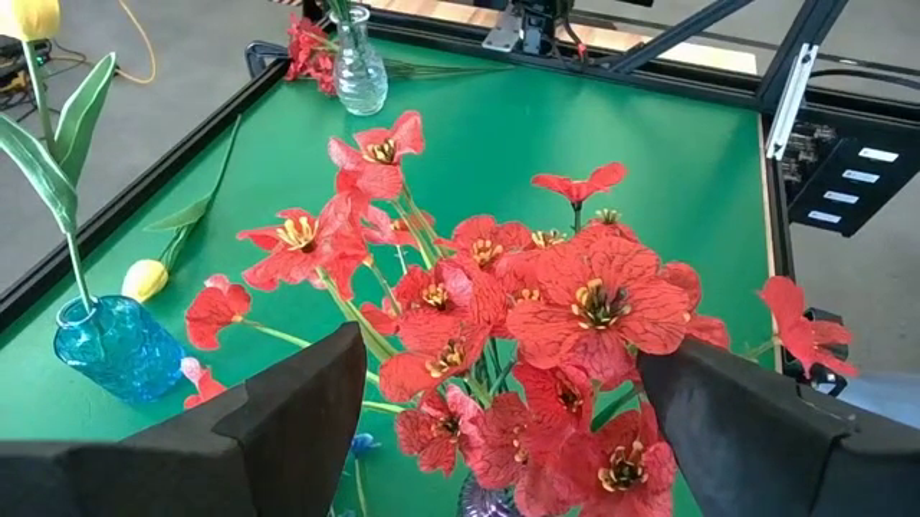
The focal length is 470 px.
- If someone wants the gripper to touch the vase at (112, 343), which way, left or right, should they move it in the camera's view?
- Left
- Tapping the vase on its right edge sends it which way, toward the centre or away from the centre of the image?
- Away from the centre
